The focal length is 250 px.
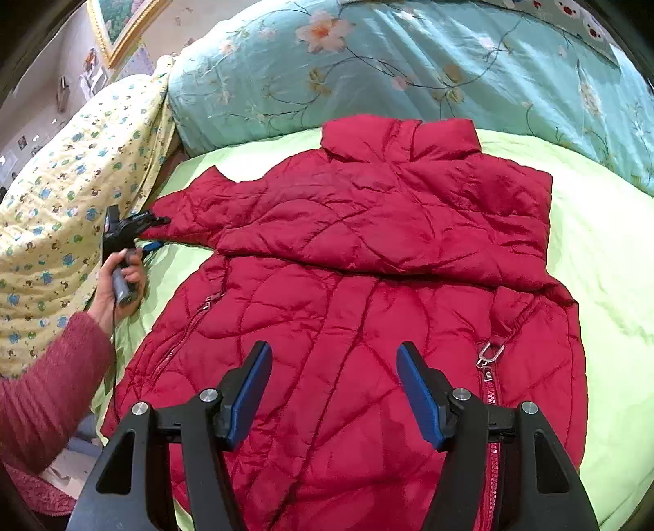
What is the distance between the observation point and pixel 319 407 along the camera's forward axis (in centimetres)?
18.2

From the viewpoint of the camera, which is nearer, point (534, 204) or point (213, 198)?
point (534, 204)

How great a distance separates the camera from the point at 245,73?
40.8cm

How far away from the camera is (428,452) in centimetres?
13.5

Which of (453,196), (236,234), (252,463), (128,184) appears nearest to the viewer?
(252,463)

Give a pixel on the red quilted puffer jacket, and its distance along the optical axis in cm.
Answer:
(368, 294), 23.9 cm

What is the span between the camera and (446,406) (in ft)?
0.228

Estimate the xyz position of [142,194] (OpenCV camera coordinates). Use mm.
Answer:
(-541, -243, 543)

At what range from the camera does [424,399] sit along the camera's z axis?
0.255 ft

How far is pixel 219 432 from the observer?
61 mm

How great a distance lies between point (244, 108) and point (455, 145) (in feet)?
1.626

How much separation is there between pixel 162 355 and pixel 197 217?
244mm

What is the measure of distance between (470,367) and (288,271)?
206 millimetres

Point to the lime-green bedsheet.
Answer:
(604, 253)

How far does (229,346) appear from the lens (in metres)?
0.240

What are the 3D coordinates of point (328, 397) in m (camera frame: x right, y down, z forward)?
(-0.002, 0.095, 0.185)

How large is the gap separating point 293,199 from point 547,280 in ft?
1.001

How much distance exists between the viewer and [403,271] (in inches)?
9.15

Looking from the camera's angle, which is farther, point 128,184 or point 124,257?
point 128,184

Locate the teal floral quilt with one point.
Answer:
(408, 61)
